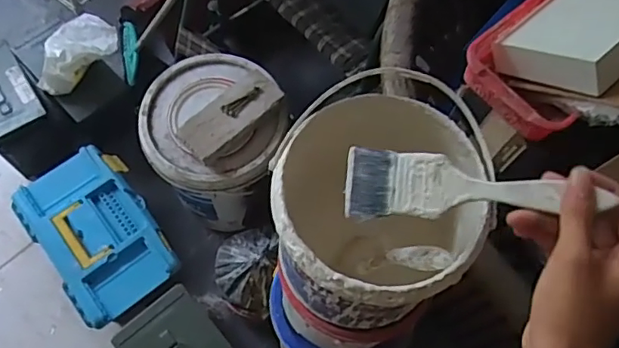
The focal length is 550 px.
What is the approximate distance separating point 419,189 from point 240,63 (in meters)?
0.829

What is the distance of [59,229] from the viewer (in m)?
1.243

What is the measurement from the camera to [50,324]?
4.375ft

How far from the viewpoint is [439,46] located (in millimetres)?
921

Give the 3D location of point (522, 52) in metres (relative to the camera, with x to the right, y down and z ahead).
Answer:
(0.218, -0.124, 0.561)

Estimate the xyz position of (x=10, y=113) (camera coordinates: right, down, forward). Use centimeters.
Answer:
(-73.0, -14.8, 132.7)

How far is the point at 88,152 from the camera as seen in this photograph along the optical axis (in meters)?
1.333

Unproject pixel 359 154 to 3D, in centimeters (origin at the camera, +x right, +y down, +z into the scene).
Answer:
(4.2, -1.7, 46.3)

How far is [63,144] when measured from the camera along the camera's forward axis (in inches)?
54.74

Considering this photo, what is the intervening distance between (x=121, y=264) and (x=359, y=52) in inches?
27.55

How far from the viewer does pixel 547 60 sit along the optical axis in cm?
54.3

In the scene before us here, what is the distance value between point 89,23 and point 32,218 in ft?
1.578

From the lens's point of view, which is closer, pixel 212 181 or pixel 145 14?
pixel 212 181

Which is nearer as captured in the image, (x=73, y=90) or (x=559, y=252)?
(x=559, y=252)

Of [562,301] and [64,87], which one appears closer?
[562,301]

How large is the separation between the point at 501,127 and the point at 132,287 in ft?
2.972

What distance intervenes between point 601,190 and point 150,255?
1.038 meters

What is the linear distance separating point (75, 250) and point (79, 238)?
30 mm

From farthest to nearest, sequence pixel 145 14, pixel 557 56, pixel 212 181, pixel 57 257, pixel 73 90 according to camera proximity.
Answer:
1. pixel 145 14
2. pixel 73 90
3. pixel 57 257
4. pixel 212 181
5. pixel 557 56

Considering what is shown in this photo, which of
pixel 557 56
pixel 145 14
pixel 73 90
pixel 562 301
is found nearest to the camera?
pixel 562 301

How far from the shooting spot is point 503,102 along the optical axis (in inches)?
22.15

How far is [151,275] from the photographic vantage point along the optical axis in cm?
122.4

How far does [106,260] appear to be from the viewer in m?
1.226
